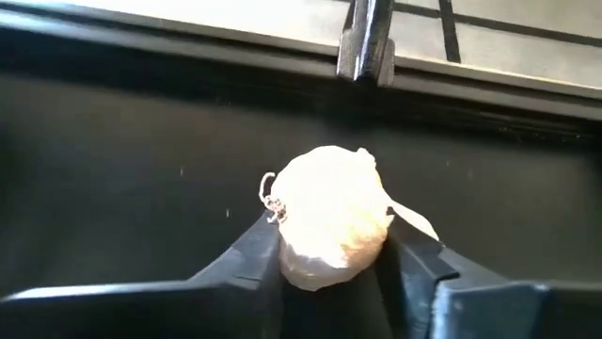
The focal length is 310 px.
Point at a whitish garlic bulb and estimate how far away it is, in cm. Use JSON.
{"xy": [329, 201], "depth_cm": 9.2}
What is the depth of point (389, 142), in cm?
13.9
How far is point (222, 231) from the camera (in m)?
0.12
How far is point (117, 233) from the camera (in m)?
0.11
